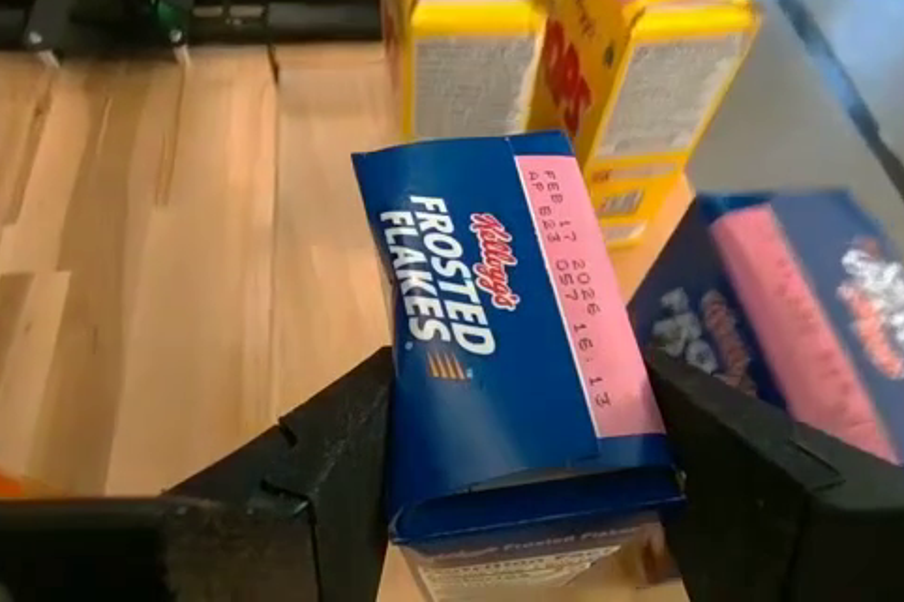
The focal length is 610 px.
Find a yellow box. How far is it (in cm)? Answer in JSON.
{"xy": [462, 17], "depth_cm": 15.2}
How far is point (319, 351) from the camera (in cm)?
39.0
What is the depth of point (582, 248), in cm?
10.0
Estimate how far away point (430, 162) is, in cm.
10.9
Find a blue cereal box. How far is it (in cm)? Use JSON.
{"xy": [533, 482], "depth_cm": 8.2}
